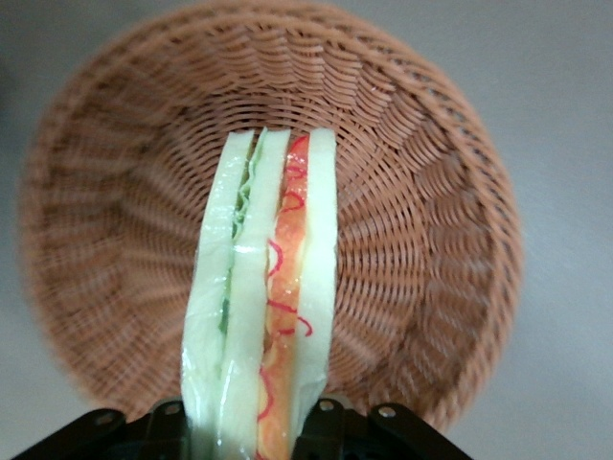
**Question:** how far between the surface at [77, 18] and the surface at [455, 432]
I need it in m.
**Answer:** 0.396 m

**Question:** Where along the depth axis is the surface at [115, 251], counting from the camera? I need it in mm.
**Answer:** 260 mm

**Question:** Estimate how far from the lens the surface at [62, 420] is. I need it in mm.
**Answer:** 316 mm

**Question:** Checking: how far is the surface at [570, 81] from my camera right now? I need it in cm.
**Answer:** 22.3 cm

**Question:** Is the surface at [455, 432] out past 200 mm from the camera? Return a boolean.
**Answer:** true

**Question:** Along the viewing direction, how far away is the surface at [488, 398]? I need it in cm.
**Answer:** 27.2 cm

